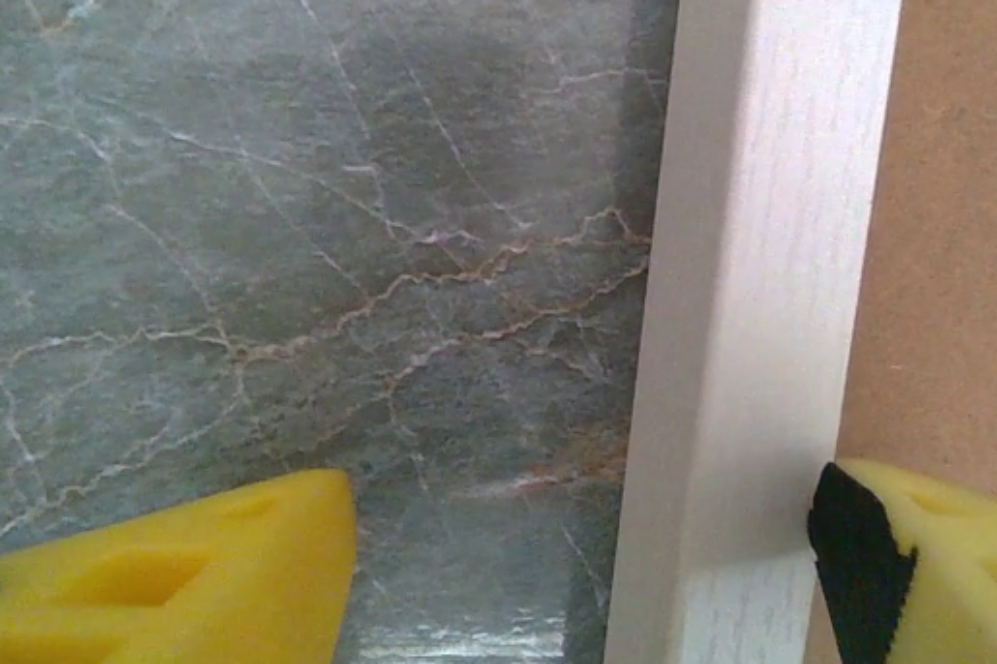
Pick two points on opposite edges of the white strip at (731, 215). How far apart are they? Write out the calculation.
True span: about 2.7 cm
Edge pixels: (658, 207), (866, 231)
Apparent span = sqrt((866 - 658)^2 + (231 - 207)^2) = 209 px
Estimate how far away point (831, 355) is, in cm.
9.4
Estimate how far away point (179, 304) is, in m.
0.097
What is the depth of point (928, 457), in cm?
12.6
